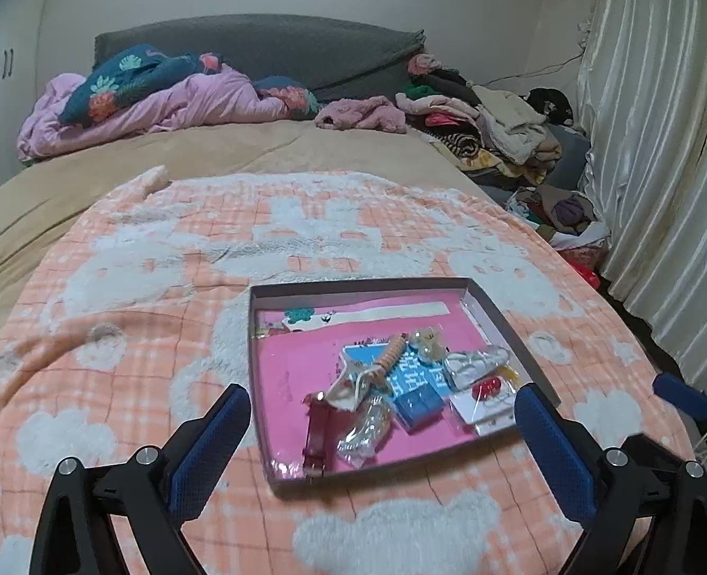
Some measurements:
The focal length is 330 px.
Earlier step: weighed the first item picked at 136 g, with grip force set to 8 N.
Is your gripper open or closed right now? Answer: Your gripper is open.
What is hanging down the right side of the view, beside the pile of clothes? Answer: A pale curtain
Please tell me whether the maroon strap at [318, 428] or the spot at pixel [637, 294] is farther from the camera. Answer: Of the maroon strap at [318, 428] and the spot at pixel [637, 294], the camera is farther from the spot at pixel [637, 294].
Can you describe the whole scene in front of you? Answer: A shallow box with a pink base, holding a mix of small items, rests on an orange and white patterned blanket on a bed. Behind it are a grey headboard, rumpled bedding and a heap of clothes. Gripper fingers with dark blue pads reach in from the bottom of the view.
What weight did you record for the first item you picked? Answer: 136 g
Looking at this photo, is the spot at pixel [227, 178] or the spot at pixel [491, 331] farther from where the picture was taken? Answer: Of the spot at pixel [227, 178] and the spot at pixel [491, 331], the one with the larger depth is the spot at pixel [227, 178].
